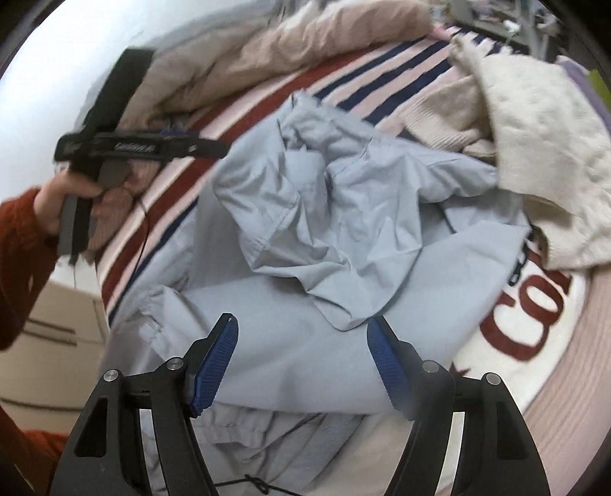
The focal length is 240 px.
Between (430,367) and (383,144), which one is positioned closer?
(430,367)

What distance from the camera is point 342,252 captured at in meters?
0.246

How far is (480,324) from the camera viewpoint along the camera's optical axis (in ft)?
0.617

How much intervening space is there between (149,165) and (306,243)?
47.3 centimetres

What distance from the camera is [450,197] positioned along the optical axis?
224 mm

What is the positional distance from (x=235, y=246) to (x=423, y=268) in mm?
217

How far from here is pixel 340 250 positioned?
24.7 cm

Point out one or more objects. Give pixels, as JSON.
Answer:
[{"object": "cardboard box", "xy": [50, 324]}]

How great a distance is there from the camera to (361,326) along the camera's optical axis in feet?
0.713

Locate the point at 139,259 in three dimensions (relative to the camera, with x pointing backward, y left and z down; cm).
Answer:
(-38.5, 32.1, 0.1)

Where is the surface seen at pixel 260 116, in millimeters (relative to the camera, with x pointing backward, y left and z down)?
(-413, 84, -291)

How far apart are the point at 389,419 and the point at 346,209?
22.8cm

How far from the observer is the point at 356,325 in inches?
8.52

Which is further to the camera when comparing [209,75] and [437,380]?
[209,75]

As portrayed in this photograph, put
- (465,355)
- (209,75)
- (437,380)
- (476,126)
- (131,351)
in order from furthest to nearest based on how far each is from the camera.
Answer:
1. (209,75)
2. (131,351)
3. (476,126)
4. (465,355)
5. (437,380)

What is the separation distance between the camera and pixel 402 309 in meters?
0.201

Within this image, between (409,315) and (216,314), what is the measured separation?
0.207 metres

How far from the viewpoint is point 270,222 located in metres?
0.203
